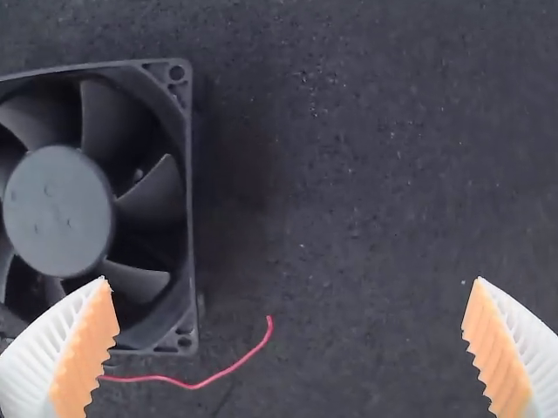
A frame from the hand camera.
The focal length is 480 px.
Say the depth of pixel (151,91). Give it in centimetres. 13.3 cm
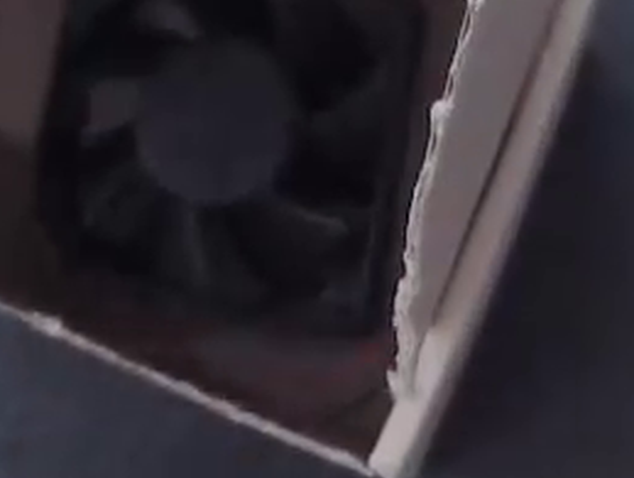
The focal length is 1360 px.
Say the depth of pixel (238,351). Give it in centimetres. 36.2 cm
